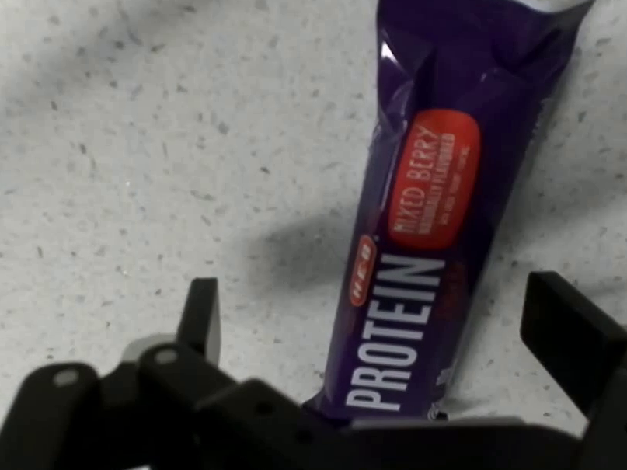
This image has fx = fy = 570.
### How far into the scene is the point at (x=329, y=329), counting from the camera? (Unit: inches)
7.4

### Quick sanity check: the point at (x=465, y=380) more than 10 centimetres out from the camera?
Yes

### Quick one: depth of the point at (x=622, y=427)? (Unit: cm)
8.6

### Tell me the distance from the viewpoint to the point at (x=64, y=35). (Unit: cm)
14.3

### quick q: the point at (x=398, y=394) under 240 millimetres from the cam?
Yes

